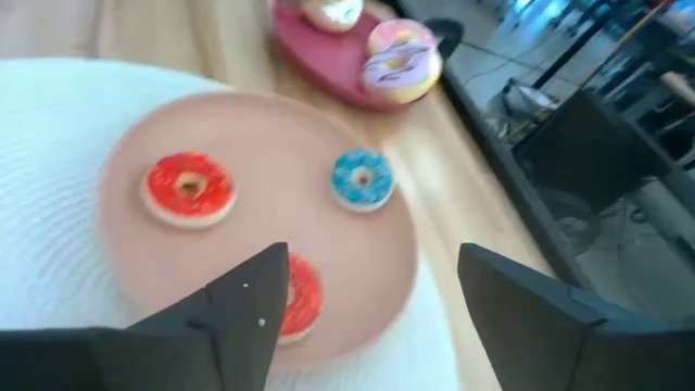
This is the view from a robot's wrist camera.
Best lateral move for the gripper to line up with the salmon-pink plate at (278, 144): left.
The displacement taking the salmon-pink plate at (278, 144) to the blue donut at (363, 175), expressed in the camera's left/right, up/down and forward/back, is 64 mm to the right, 24 mm down and 8 mm back.
